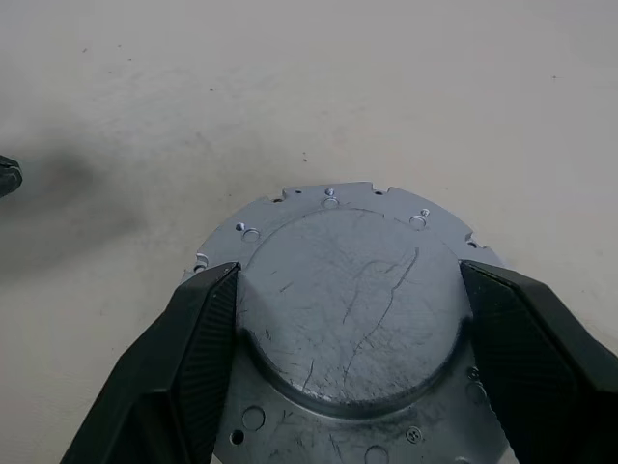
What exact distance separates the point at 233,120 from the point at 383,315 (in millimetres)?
152

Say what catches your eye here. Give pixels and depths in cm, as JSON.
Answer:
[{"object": "lid", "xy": [346, 301], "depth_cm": 9.2}]

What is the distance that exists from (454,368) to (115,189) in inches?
6.24

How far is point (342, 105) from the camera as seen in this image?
21.1 centimetres

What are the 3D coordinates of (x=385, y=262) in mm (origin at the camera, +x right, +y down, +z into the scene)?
(20, 8, 98)

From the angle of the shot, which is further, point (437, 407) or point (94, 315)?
point (94, 315)

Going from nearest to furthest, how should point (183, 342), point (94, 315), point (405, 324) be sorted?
point (183, 342) < point (405, 324) < point (94, 315)

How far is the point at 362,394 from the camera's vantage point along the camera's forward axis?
7.8cm

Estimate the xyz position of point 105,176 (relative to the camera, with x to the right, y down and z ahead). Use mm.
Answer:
(-95, -27, 179)

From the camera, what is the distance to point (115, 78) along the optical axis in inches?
8.96

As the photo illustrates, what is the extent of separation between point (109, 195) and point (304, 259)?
0.117m

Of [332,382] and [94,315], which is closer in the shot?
[332,382]

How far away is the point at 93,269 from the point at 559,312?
0.152m

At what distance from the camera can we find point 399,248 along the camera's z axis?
0.101 m

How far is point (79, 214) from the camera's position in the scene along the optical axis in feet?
0.541

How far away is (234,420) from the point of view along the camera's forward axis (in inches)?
3.16

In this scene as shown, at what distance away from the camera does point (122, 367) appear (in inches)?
2.38

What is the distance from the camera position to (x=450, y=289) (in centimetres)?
9.4
